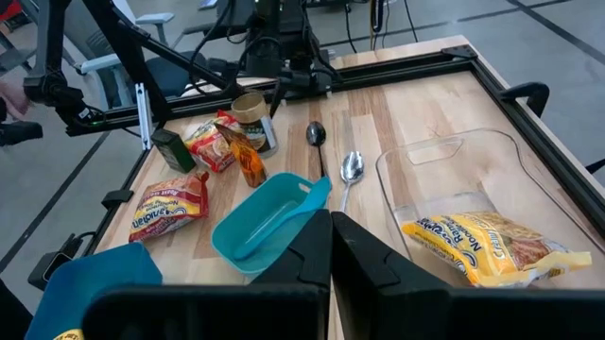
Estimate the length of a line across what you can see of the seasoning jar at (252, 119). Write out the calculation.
Actual span: about 12.5 cm
Endpoints: (243, 94), (266, 157)
Span in pixels = sqrt((266 - 243)^2 + (157 - 94)^2) = 67 px
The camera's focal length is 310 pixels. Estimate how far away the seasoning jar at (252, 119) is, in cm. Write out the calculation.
Distance = focal length * actual span / span in pixels = 310 * 12.5 / 67 = 57.8 cm
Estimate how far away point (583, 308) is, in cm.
3.5
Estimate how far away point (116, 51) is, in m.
0.64
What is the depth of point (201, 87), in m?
0.86
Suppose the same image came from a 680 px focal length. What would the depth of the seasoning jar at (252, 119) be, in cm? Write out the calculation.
Distance = focal length * actual span / span in pixels = 680 * 12.5 / 67 = 126.9 cm
